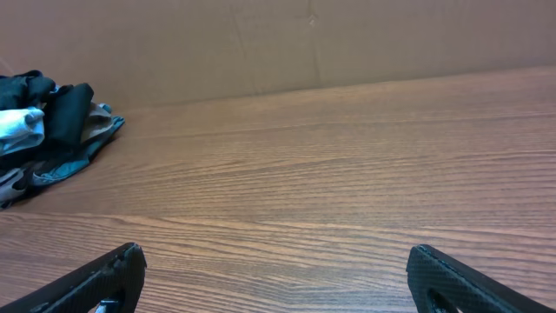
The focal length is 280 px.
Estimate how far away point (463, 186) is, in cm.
31.3
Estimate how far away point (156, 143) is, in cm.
55.8
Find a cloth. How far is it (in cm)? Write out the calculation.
Location: (22, 126)
Endpoints: (22, 109), (22, 149)
Apparent span = 149 - 109 = 40 px
Real span ~ 6.5 cm
Depth = focal length * real span / apparent span = 280 * 6.5 / 40 = 45.5 cm
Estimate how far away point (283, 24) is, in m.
0.556
